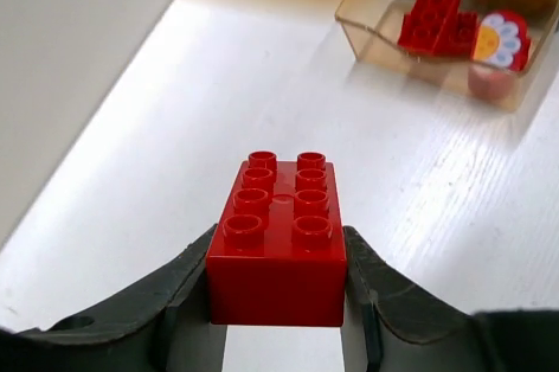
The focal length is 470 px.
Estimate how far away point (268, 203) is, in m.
0.13
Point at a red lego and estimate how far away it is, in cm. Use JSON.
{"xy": [277, 260], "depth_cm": 10.4}
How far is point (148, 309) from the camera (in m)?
0.08
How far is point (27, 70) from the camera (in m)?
0.44
